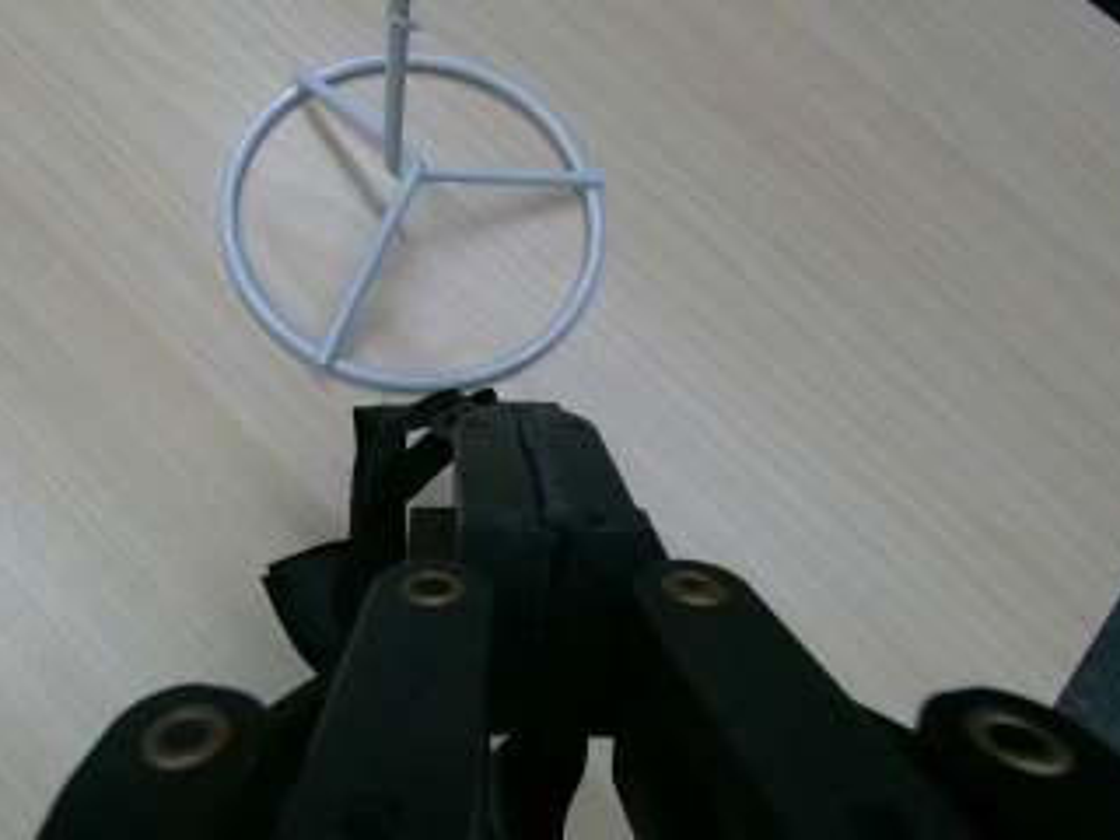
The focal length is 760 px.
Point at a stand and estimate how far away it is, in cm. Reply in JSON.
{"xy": [407, 166], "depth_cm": 25.0}
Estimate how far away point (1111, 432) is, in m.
0.284
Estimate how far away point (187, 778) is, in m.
0.054
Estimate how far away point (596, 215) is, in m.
0.282
